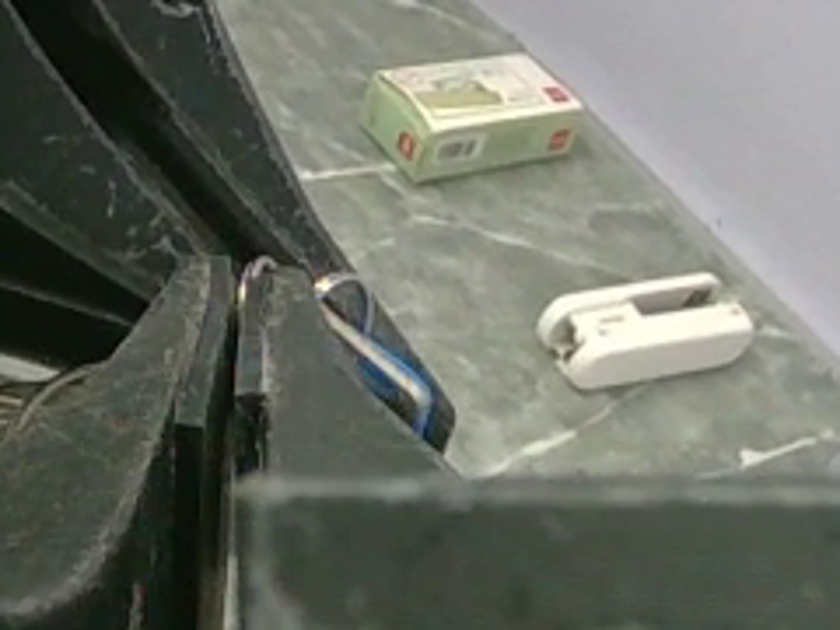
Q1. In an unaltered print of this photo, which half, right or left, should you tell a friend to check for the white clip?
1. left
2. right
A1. 2

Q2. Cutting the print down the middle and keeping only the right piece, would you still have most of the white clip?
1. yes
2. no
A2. 1

